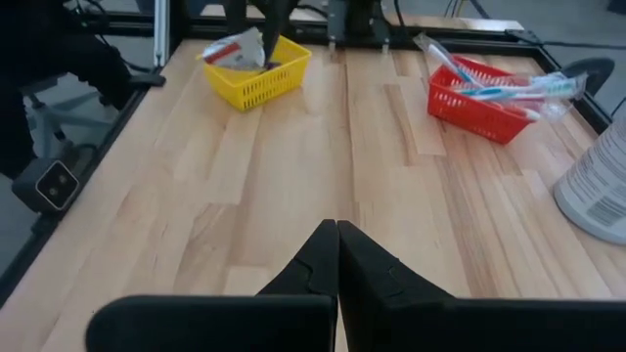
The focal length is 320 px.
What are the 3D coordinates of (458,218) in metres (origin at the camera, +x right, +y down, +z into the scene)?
(0.175, 0.048, 0.373)

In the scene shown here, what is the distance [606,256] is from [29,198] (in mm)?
624

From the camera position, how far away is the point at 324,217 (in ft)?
1.21

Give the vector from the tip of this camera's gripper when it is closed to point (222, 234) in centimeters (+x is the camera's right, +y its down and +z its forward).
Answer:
(-10.7, 4.3, 24.0)

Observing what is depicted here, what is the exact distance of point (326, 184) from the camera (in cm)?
40.2

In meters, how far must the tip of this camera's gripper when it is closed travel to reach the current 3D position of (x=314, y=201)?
0.27

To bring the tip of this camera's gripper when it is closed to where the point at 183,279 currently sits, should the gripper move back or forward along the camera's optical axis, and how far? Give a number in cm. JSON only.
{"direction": "forward", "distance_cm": 20.4}

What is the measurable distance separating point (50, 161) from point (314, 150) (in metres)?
0.31

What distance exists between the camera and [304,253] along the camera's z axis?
7.7cm

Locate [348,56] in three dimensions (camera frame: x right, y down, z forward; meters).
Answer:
(0.076, -0.240, 0.622)

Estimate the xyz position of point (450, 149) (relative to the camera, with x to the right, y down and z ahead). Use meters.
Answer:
(0.201, -0.042, 0.453)

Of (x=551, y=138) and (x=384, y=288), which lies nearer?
(x=384, y=288)

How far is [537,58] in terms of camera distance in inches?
24.77

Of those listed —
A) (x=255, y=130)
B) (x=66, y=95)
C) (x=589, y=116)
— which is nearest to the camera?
(x=255, y=130)

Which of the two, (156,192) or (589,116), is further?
(589,116)

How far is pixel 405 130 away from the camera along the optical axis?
47.7cm

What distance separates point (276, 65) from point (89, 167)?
0.33 metres

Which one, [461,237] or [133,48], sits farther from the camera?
[133,48]

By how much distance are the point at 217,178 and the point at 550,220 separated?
1.341 ft

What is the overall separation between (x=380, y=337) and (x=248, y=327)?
3.5 cm

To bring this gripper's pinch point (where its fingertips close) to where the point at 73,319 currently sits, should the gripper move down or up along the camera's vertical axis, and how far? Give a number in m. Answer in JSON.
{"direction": "down", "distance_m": 0.110}

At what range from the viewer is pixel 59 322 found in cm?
28.3

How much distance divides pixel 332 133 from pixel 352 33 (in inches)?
11.17

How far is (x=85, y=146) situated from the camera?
16.02 inches

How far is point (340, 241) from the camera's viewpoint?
0.09 m

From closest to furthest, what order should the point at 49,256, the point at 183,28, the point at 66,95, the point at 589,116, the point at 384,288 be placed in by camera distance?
the point at 384,288 < the point at 49,256 < the point at 589,116 < the point at 183,28 < the point at 66,95

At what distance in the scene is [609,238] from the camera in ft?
1.15
